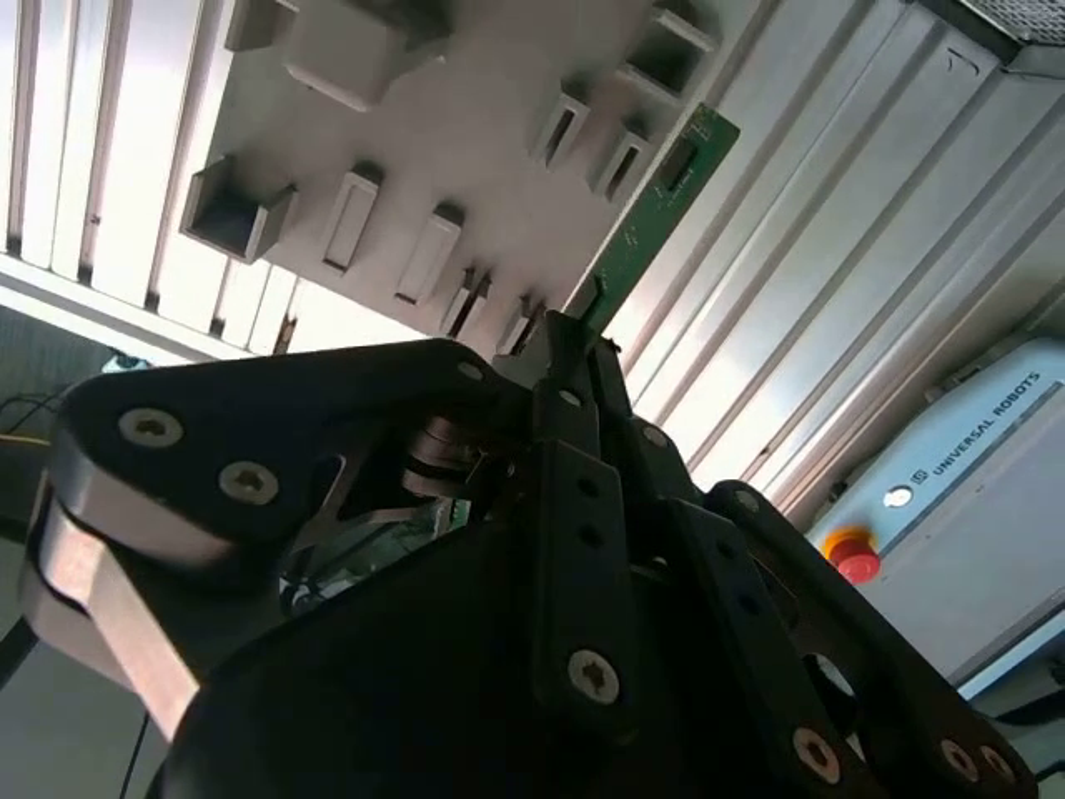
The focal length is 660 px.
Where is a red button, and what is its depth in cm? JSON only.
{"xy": [852, 556], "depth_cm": 41.7}
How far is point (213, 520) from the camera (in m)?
0.069
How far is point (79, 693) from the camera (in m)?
1.492
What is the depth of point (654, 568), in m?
0.100
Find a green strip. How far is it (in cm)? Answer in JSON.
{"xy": [708, 137], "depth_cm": 14.8}
